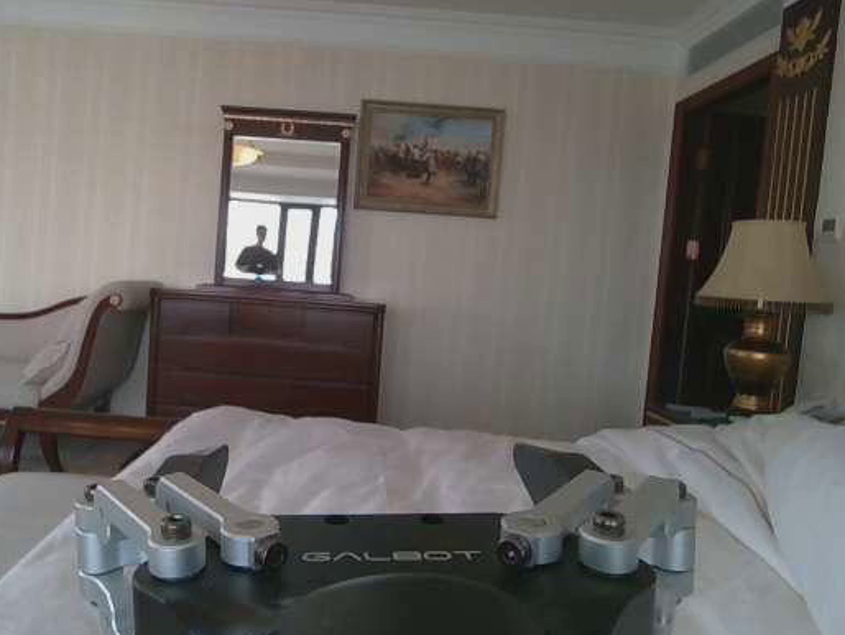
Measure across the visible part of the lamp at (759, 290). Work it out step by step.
True size ~ 57.0 cm
Edges: (736, 221), (786, 371)
Size in pixels = sqrt((786 - 736)**2 + (371 - 221)**2) = 158 px
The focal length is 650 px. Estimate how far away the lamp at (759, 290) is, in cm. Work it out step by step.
Depth = focal length * true size / size in pixels = 650 * 57.0 / 158 = 234.5 cm
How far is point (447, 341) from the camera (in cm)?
368.1
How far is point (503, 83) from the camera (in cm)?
361.1
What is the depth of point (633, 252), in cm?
365.5
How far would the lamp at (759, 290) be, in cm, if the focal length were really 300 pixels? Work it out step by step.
Depth = focal length * true size / size in pixels = 300 * 57.0 / 158 = 108.2 cm
